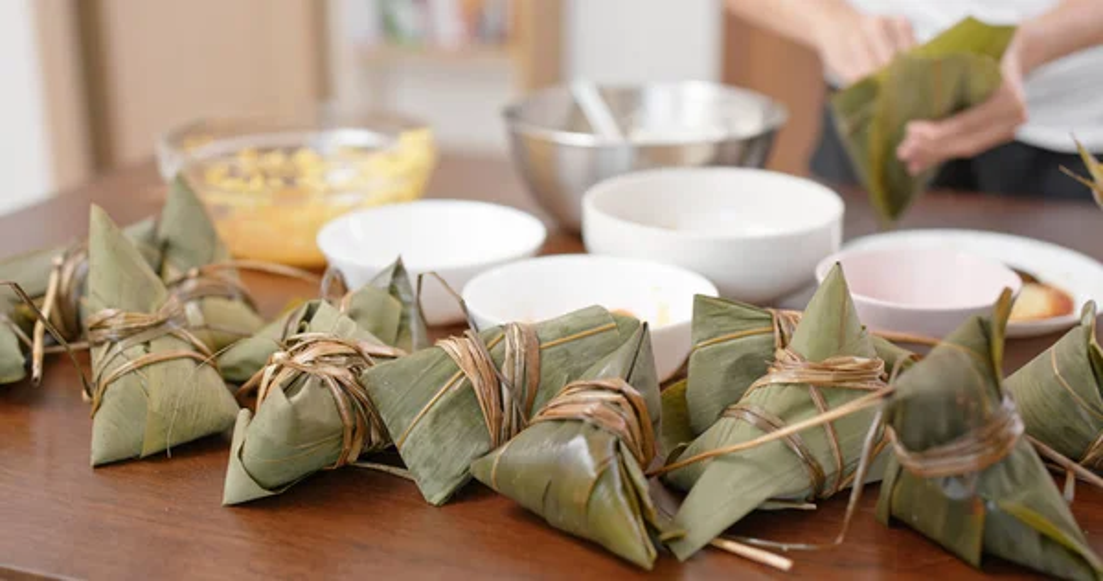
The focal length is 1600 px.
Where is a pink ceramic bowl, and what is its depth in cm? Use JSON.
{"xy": [920, 287], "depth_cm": 102.3}
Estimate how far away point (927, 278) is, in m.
1.024
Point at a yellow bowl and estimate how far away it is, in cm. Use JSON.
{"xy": [295, 177], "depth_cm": 118.5}
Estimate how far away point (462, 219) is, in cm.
113.4
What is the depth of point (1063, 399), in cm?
81.7
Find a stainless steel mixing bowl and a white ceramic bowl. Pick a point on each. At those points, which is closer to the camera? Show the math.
Stainless steel mixing bowl: pixel (644, 136), depth: about 127.4 cm
White ceramic bowl: pixel (719, 225), depth: about 113.9 cm
Depths: 113.9 < 127.4
Closer to the camera: white ceramic bowl
